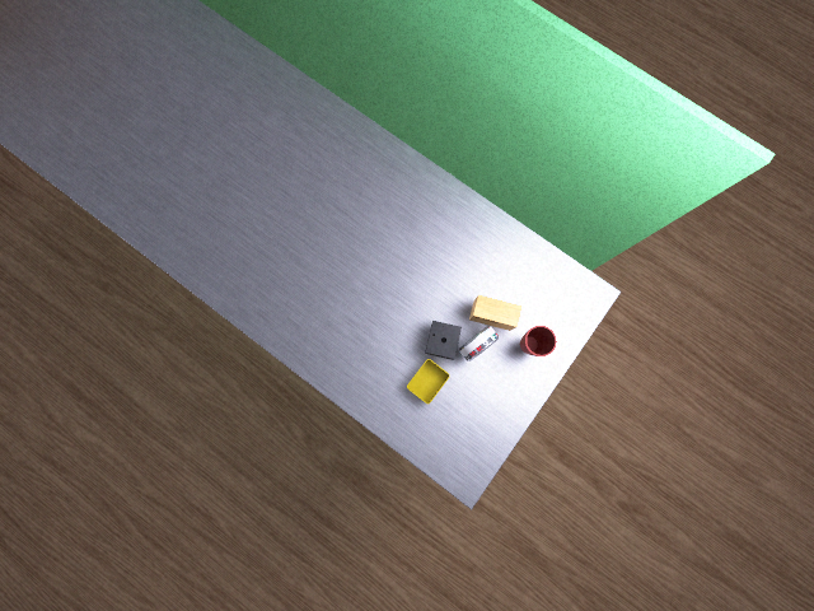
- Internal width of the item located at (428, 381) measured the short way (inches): 2.2
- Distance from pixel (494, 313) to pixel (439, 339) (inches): 4.9
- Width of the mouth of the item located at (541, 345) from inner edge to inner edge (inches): 2.2
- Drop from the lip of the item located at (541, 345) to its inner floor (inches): 3.6
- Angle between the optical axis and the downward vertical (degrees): 9
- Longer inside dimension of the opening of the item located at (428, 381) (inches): 2.9
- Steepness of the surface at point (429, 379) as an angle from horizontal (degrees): 0
